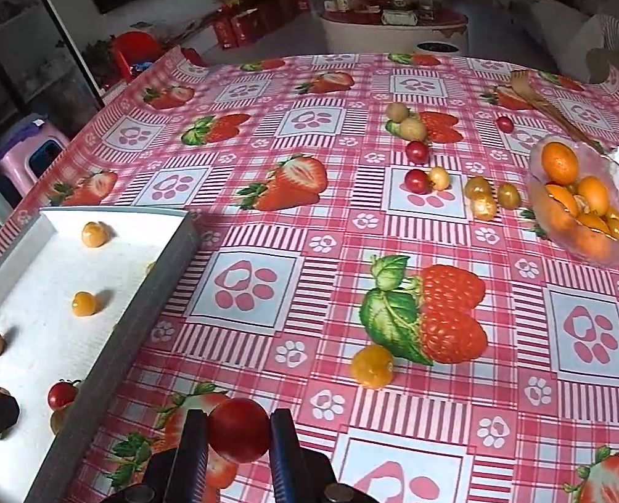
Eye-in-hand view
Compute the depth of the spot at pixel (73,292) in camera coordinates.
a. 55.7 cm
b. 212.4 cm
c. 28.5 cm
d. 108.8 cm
c.
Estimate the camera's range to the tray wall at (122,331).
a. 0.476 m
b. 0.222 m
b.
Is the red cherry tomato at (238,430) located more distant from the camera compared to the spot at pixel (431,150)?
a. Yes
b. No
b.
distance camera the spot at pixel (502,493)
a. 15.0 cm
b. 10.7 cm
a.
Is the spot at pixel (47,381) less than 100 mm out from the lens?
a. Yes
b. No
b.
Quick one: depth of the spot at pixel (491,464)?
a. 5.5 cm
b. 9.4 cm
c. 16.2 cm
c.
